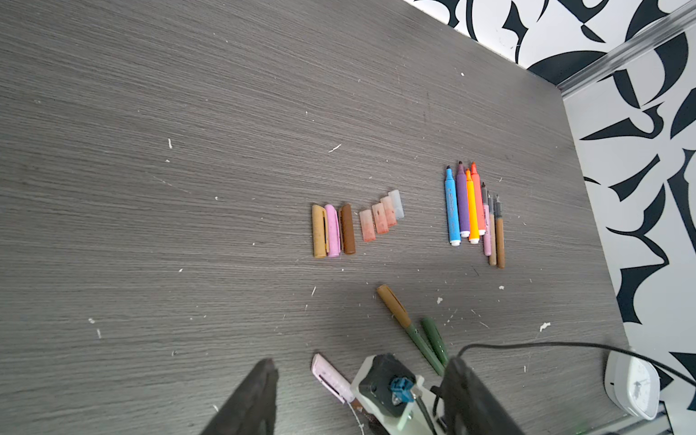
Let me know whether the spot at (189,415) is farther from the camera than 0.6 m.
a) Yes b) No
Answer: b
Camera-wise, the spot at (389,85) or the spot at (621,119), which is closer?
a) the spot at (621,119) b) the spot at (389,85)
Answer: b
how far the spot at (389,85) from the spot at (297,409)
a) 0.209 m b) 0.435 m
Answer: b
Which is closer to the camera if you compare the spot at (546,199) and the spot at (599,430)?
a) the spot at (599,430) b) the spot at (546,199)
Answer: a
